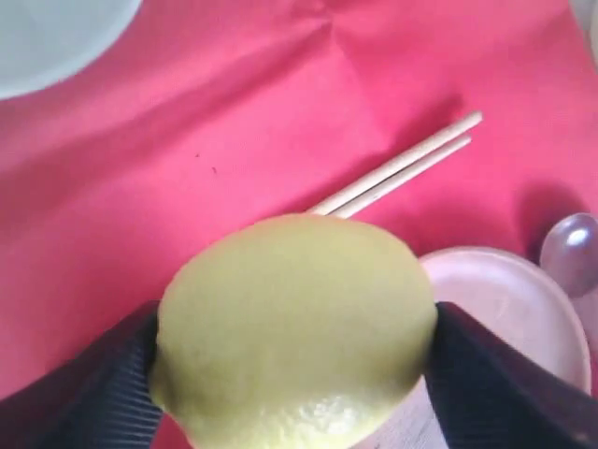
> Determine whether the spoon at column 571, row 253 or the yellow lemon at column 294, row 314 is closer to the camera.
the yellow lemon
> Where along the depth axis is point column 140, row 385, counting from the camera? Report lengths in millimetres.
around 97 millimetres
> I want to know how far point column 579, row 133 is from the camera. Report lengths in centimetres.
around 26.7 centimetres
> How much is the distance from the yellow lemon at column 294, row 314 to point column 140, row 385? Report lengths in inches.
around 1.4 inches
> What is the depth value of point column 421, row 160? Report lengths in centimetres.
around 24.7 centimetres
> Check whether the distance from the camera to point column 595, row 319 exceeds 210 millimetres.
yes
